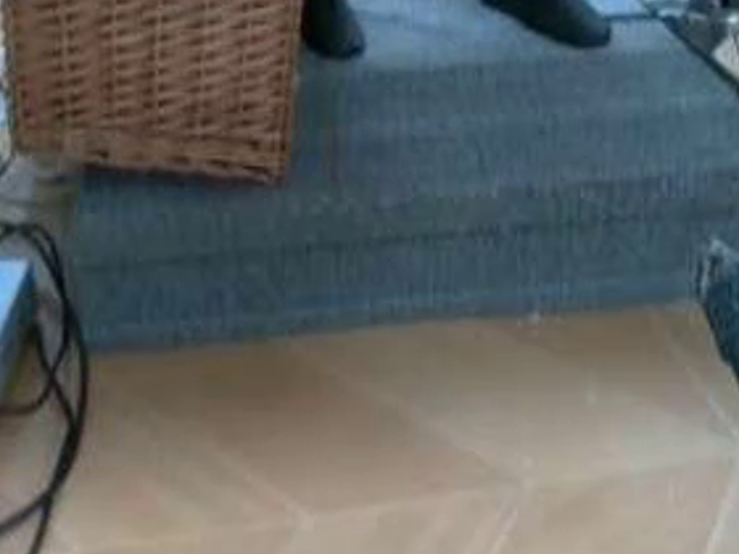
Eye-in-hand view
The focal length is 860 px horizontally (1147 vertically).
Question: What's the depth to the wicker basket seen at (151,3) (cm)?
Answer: 79.0 centimeters.

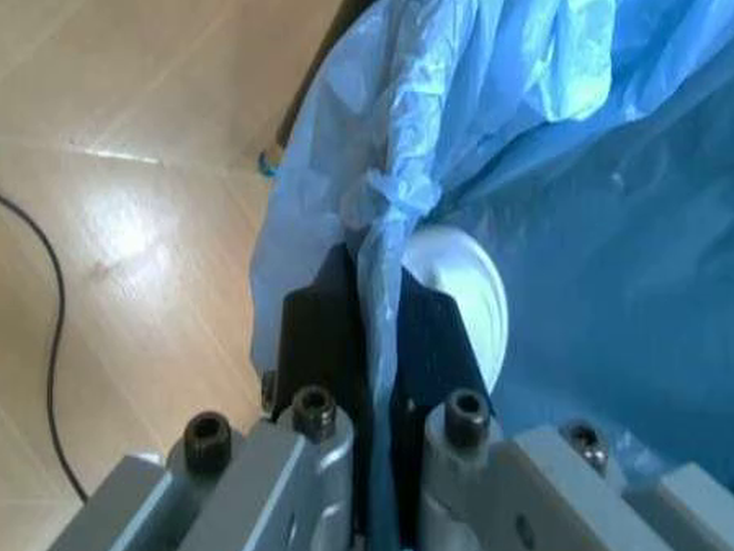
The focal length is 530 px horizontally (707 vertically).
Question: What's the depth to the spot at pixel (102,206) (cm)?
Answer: 76.8 centimeters.

